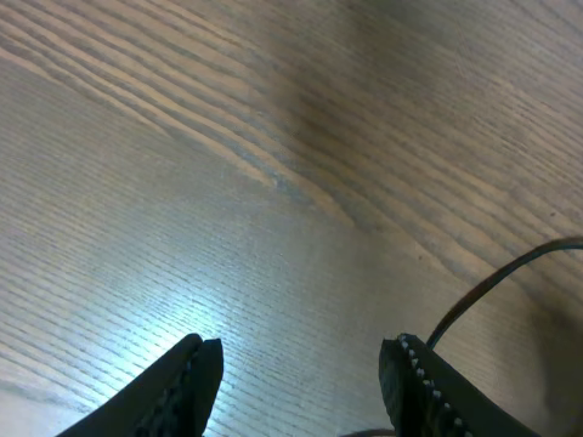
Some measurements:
Camera-to-point at [402, 370] range?
=> The camera is 7.6 cm from the point at [402, 370].
For the log: distance between the point at [402, 370] and the point at [327, 60]?
=> Best guess: 23.6 cm.
what is distance of the point at [103, 361] to the camera
=> I'd say 25.9 cm.
